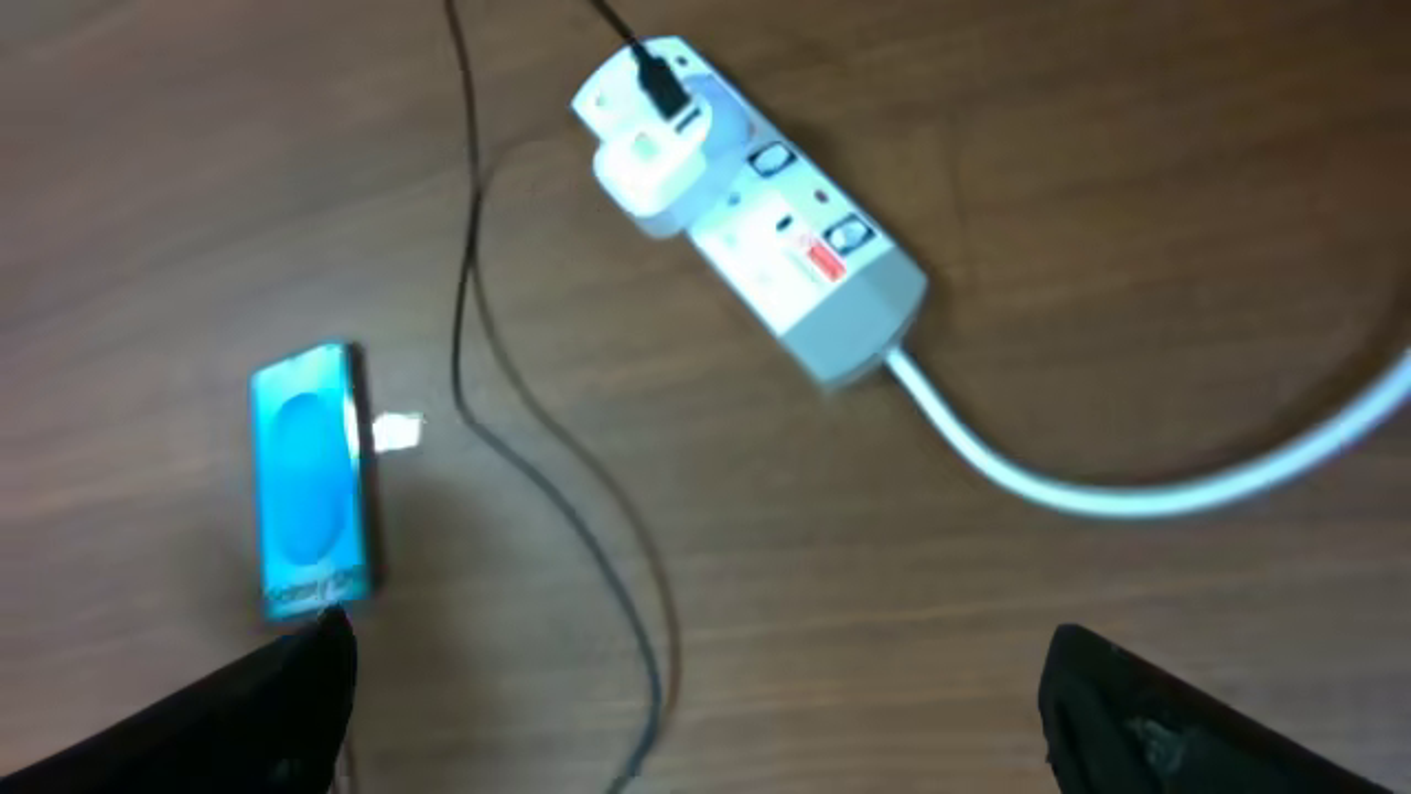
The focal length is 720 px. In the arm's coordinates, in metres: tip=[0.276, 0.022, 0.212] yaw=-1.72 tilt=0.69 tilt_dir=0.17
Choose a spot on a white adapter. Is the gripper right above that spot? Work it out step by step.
White adapter: at (702, 173)
Where the gripper would land: (832, 585)
Gap right in the image ≈ -0.046 m
Gap up in the image ≈ 0.174 m
Image right, in the arm's axes = (cos(yaw), sin(yaw)) = (cos(-1.72), sin(-1.72)) = (-0.149, -0.989)
Image up, in the arm's axes = (-sin(yaw), cos(yaw)) = (0.989, -0.149)
Move = gap right * image right + gap up * image up = -0.046 * (-0.149, -0.989) + 0.174 * (0.989, -0.149) = (0.179, 0.020) m
Target = tip + move = (0.276, 0.022) + (0.179, 0.020) = (0.455, 0.042) m
Length of the move = sqrt(0.179^2 + 0.020^2) = 0.180 m
Lined up (within 0.02 m)? 0.180 >= 0.02, so no
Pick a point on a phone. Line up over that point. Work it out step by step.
Phone: at (320, 572)
Where the gripper would land: (832, 585)
Gap right in the image ≈ -0.263 m
Gap up in the image ≈ 0.002 m
Image right, in the arm's axes = (cos(yaw), sin(yaw)) = (cos(-1.72), sin(-1.72)) = (-0.149, -0.989)
Image up, in the arm's axes = (-sin(yaw), cos(yaw)) = (0.989, -0.149)
Move = gap right * image right + gap up * image up = -0.263 * (-0.149, -0.989) + 0.002 * (0.989, -0.149) = (0.041, 0.260) m
Target = tip + move = (0.276, 0.022) + (0.041, 0.260) = (0.317, 0.282) m
Length of the move = sqrt(0.041^2 + 0.260^2) = 0.263 m
Lined up before the move (within 0.02 m)? 0.263 >= 0.02, so no
